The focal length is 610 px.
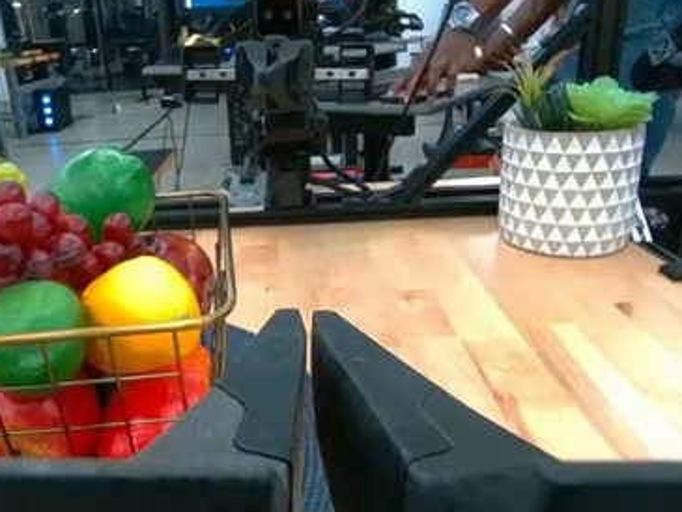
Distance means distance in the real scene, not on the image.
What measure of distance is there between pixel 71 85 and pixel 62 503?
6.223m

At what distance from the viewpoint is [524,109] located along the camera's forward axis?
64.8cm

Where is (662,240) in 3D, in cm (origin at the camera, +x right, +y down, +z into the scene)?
(39.8, -2.1, 82.4)

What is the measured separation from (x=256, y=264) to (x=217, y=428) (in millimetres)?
576

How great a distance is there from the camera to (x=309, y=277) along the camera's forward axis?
0.603m

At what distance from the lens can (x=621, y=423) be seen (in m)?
0.395

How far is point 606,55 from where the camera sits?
0.719m

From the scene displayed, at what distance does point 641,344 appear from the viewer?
48.3cm

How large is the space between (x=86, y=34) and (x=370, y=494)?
608.8 cm

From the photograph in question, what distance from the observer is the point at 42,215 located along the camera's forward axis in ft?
0.968

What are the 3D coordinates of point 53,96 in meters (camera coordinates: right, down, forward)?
(-2.662, -1.483, 5.239)

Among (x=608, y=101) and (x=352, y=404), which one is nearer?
(x=352, y=404)

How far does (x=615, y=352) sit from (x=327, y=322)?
0.425m

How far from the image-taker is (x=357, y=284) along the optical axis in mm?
584

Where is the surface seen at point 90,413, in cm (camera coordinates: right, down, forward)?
(-12.6, 7.9, 29.0)

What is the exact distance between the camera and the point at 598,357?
0.465 metres

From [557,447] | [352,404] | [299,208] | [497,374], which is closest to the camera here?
[352,404]

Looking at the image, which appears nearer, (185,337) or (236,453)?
(236,453)

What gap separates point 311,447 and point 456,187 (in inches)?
21.03

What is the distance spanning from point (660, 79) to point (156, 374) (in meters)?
0.864

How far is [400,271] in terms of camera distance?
0.613 meters

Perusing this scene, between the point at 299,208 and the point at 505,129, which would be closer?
the point at 505,129

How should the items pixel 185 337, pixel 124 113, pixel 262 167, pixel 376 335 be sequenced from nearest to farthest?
pixel 185 337 → pixel 376 335 → pixel 262 167 → pixel 124 113
